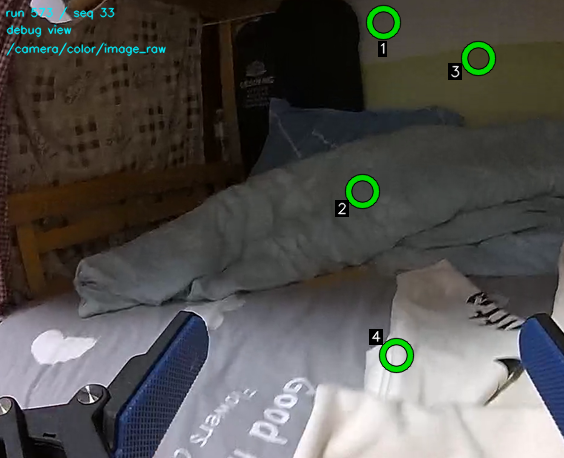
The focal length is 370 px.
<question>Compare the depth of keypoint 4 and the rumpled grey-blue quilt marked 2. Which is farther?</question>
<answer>the rumpled grey-blue quilt marked 2</answer>
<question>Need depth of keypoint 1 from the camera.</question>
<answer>Roughly 43.4 inches from the viewpoint.</answer>
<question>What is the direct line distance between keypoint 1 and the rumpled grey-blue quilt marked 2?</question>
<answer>It comes to 28.2 inches.</answer>
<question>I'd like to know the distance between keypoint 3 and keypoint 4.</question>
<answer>~41.4 inches</answer>
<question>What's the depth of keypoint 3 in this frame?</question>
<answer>It's 38.4 inches away.</answer>
